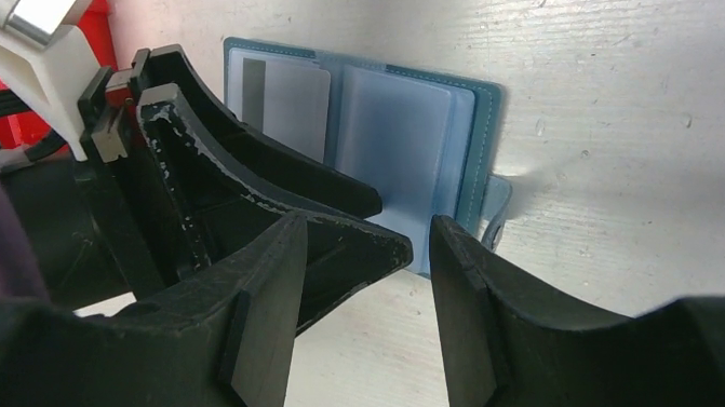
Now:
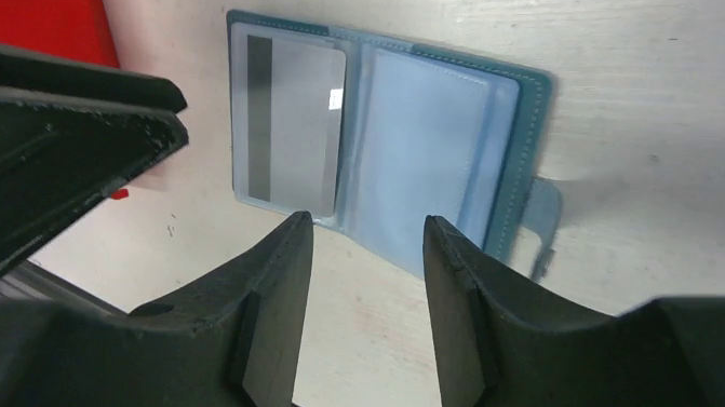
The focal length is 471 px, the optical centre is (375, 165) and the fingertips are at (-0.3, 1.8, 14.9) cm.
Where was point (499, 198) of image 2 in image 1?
[462, 193]
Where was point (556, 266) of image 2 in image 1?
[513, 252]
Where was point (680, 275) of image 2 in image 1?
[613, 253]
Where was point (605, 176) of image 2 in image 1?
[547, 170]
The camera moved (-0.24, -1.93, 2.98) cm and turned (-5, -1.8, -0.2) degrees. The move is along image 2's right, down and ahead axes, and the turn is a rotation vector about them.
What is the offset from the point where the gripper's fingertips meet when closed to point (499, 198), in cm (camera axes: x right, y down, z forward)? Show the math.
Match in image 1: (462, 193)
Lens distortion: small
With the camera's turn undone = (462, 193) rotated by (5, 1.8, 0.2) degrees = (477, 152)
Disparity in y = 152 - 198 = -46 px
Pixels from centre = 152 - 165 = -13 px
Depth = (focal length * move down - pixels from centre * move ahead) / disparity = (471 * (-1.93) - (-13) * 2.98) / (-46) = (-909.03 - (-38.74)) / (-46) = -870.29 / (-46) = 18.9 cm
Right of the camera = (x - centre x) * depth / focal length = (499 - 375) * 18.9 / 471 = 5.0 cm
Down from the camera = (y - centre y) * depth / focal length = (198 - 165) * 18.9 / 471 = 1.3 cm
From the fingertips = (right, down, depth) - fingertips = (5.0, 1.3, 18.9) - (-0.3, 1.8, 14.9) = (5.3, -0.5, 4.0) cm
Between the fingers? no
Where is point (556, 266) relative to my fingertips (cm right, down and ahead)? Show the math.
Match in image 1: (513, 252)
Lens distortion: small
With the camera's turn undone = (513, 252) rotated by (5, 1.8, 0.2) degrees = (527, 211)
Disparity in y = 211 - 266 = -55 px
Pixels from centre = 211 - 165 = 46 px
Depth = (focal length * move down - pixels from centre * move ahead) / disparity = (471 * (-1.93) - 46 * 2.98) / (-55) = (-909.03 - 137.08) / (-55) = -1046.11 / (-55) = 19.0 cm
Right of the camera = (x - centre x) * depth / focal length = (556 - 375) * 19.0 / 471 = 7.3 cm
Down from the camera = (y - centre y) * depth / focal length = (266 - 165) * 19.0 / 471 = 4.1 cm
From the fingertips = (right, down, depth) - fingertips = (7.3, 4.1, 19.0) - (-0.3, 1.8, 14.9) = (7.6, 2.3, 4.1) cm
Between the fingers? no
